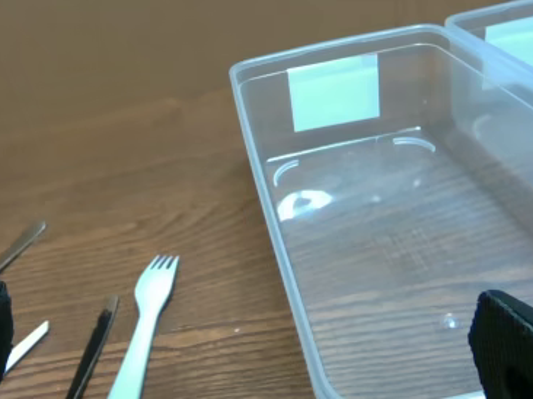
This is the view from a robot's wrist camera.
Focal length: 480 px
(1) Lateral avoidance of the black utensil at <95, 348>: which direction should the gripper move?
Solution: right
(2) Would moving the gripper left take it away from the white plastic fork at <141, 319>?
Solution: no
